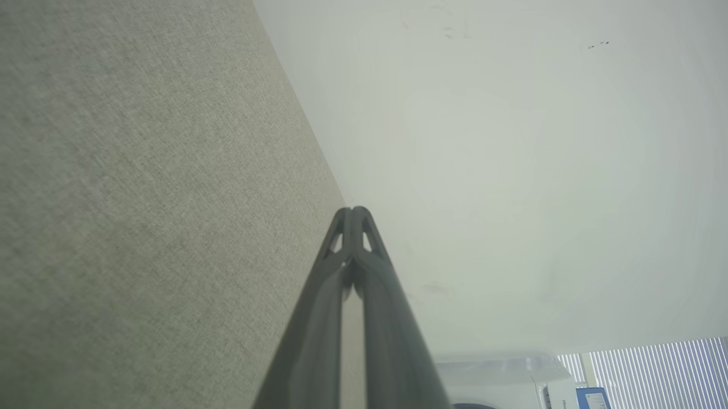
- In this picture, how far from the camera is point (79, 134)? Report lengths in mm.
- about 126 mm
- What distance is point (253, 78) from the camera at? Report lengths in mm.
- about 284 mm
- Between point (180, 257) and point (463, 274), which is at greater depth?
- point (463, 274)
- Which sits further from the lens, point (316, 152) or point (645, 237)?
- point (645, 237)
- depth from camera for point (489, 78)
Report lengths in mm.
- about 530 mm
